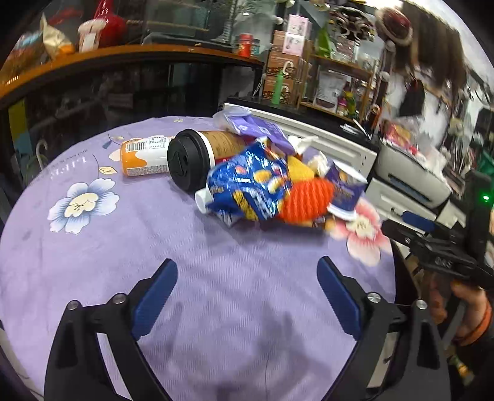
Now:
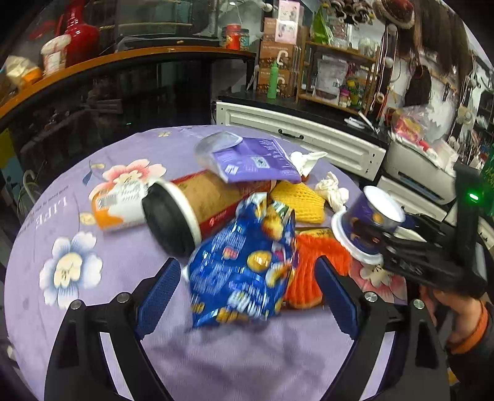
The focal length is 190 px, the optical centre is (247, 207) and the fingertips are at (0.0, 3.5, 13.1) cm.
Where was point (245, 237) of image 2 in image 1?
[252, 160]
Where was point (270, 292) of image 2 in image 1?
[273, 197]
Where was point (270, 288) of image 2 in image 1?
[272, 194]
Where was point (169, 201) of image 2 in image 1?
[196, 138]
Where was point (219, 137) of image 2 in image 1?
[235, 108]
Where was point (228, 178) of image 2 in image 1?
[240, 131]
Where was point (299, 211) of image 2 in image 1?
[293, 173]
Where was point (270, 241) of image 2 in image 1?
[270, 162]
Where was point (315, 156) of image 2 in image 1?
[308, 139]
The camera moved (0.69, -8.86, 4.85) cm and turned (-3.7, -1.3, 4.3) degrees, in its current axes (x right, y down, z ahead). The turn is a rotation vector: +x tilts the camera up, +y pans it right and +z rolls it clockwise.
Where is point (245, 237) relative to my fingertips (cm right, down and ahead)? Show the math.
Match in image 1: (252, 160)
Lens distortion: small
Without the rotation = (252, 160) rotated by (3.7, 1.3, -4.3) degrees = (252, 146)
Parallax in y = 146 − 237 = -91 px
Pixels from centre = 146 − 207 = -61 px
Depth = (focal length × move down − pixels from centre × move ahead) ÷ parallax = (190 × (-8.86) − (-61) × 4.85) ÷ (-91) = (-1683.4 − (-295.85)) ÷ (-91) = -1387.55 ÷ (-91) = 15.2 cm
Right of the camera = (x − centre x) × depth ÷ focal length = (245 − 247) × 15.2 ÷ 190 = -0.2 cm
Down from the camera = (y − centre y) × depth ÷ focal length = (237 − 207) × 15.2 ÷ 190 = 2.4 cm
From the fingertips = (right, down, depth) − fingertips = (-0.2, 2.4, 15.2) − (0.0, 3.5, 13.1) = (-0.2, -1.1, 2.1) cm
Between the fingers? no
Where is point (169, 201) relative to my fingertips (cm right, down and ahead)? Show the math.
Match in image 1: (196, 138)
Lens distortion: too large to triangulate
Estimated depth ≈ 16.6 cm
Right of the camera ≈ -7.3 cm
Down from the camera ≈ -0.5 cm
From the fingertips = (right, down, depth) − fingertips = (-7.3, -0.5, 16.6) − (0.0, 3.5, 13.1) = (-7.3, -4.0, 3.5) cm
Between the fingers? no
